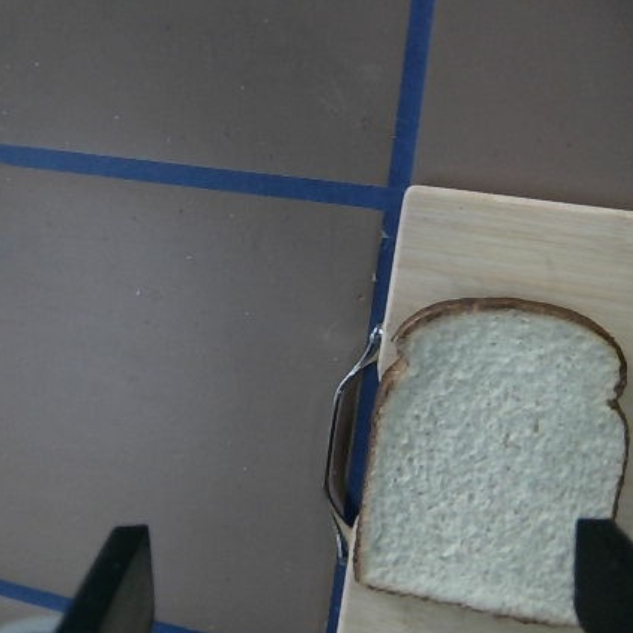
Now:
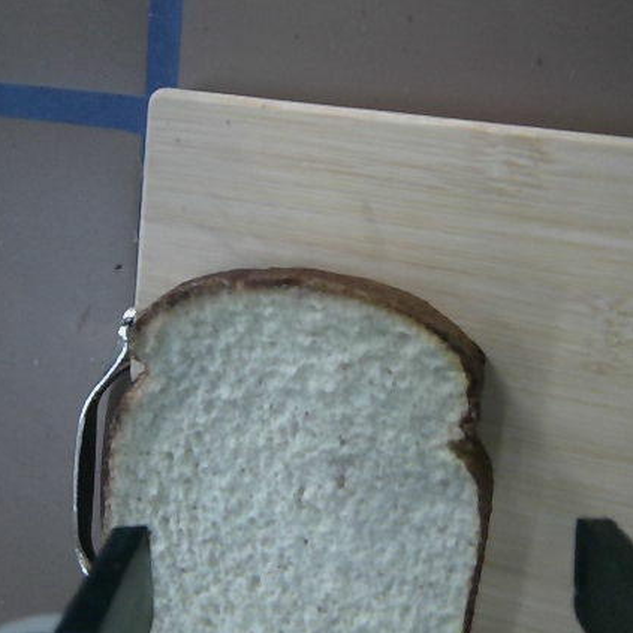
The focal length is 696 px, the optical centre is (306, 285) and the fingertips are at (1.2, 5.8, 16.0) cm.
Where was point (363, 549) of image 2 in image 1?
[547, 470]
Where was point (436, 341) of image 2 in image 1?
[601, 340]
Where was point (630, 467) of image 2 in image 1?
out of view
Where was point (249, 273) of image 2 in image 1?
[475, 300]
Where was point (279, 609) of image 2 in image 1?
[488, 514]
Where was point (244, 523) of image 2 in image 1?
[466, 458]
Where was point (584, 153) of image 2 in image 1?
out of view
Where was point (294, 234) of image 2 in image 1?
[499, 276]
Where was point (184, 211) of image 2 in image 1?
[426, 262]
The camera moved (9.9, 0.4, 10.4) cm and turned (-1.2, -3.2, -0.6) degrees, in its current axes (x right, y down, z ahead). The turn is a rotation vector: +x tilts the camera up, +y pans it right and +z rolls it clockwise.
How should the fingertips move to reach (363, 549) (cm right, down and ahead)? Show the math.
Match in image 1: (547, 470)
Lens distortion: small
Corrected for the turn = (547, 470) rotated by (1.2, 3.2, 0.6) degrees = (588, 461)
Parallax in x = 588 - 363 = 225 px
Pixels from centre = 588 - 306 = 282 px
Depth = (focal length * move right - pixels from centre * move ahead) / parallax = (696 * 9.9 - 282 * 10.4) / 225 = (6890.4 - 2932.8) / 225 = 3957.6 / 225 = 17.6 cm
Right of the camera = (x - centre x) * depth / focal length = (363 - 306) * 17.6 / 696 = 1.4 cm
Down from the camera = (y - centre y) * depth / focal length = (549 - 285) * 17.6 / 696 = 6.7 cm
Offset = (right, down, depth) - fingertips = (1.4, 6.7, 17.6) - (1.2, 5.8, 16.0) = (0.2, 0.9, 1.6) cm
Would closing now pinch that exact spot? maybe
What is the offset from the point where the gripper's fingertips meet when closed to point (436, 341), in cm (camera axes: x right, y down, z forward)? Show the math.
Match in image 1: (601, 340)
Lens distortion: small
Corrected for the turn = (601, 340) rotated by (1.2, 3.2, 0.6) degrees = (647, 330)
Parallax in x = 647 - 436 = 211 px
Pixels from centre = 647 - 306 = 341 px
Depth = (focal length * move right - pixels from centre * move ahead) / parallax = (696 * 9.9 - 341 * 10.4) / 211 = (6890.4 - 3546.4) / 211 = 3344 / 211 = 15.8 cm
Right of the camera = (x - centre x) * depth / focal length = (436 - 306) * 15.8 / 696 = 3.0 cm
Down from the camera = (y - centre y) * depth / focal length = (341 - 285) * 15.8 / 696 = 1.3 cm
Offset = (right, down, depth) - fingertips = (3.0, 1.3, 15.8) - (1.2, 5.8, 16.0) = (1.8, -4.5, -0.2) cm
Would closing now pinch that exact spot? no
